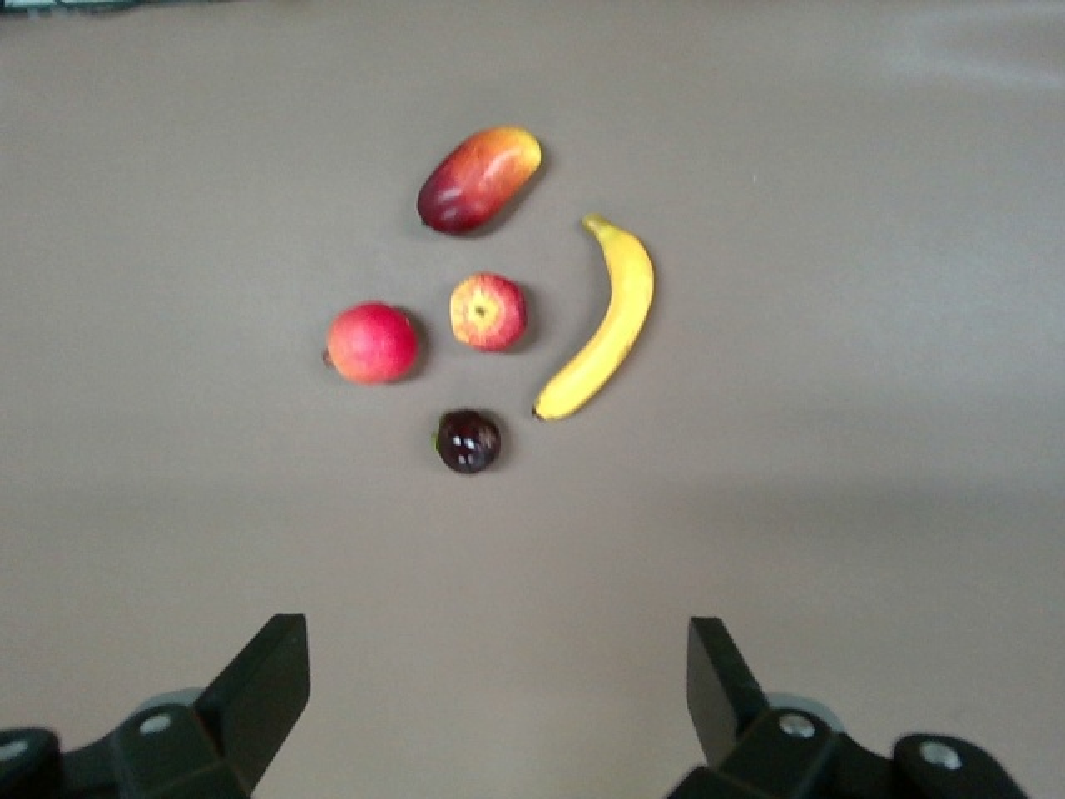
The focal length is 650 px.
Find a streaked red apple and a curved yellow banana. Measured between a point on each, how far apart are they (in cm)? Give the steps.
Streaked red apple: at (371, 342), depth ~ 56.3 cm
Curved yellow banana: at (601, 357), depth ~ 57.0 cm
Difference across the image ~ 20.1 cm
Depth difference = 57.0 - 56.3 = 0.7 cm
Straight-line distance = sqrt(difference across the image**2 + depth difference**2) = sqrt(20.1**2 + 0.7**2) = 20.1 cm
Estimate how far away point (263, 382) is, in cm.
65.2
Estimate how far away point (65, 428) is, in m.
0.684
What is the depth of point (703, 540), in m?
0.611
